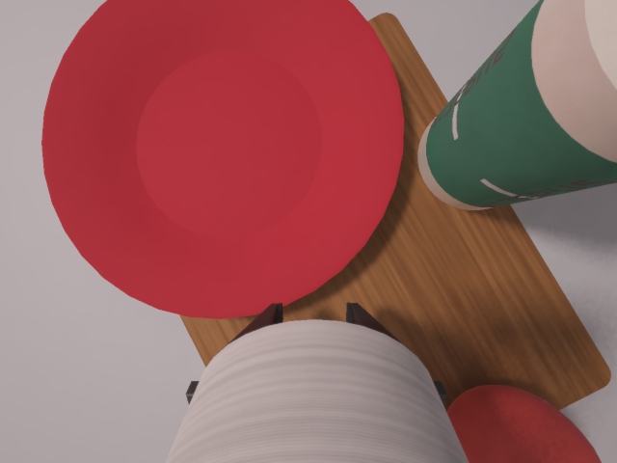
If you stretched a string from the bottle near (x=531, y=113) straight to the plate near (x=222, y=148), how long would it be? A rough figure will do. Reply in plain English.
It's about 0.16 m.
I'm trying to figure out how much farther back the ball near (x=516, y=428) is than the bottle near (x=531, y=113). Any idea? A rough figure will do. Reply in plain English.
That's about 0.04 m.
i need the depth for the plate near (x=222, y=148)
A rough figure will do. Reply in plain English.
That's 0.18 m.
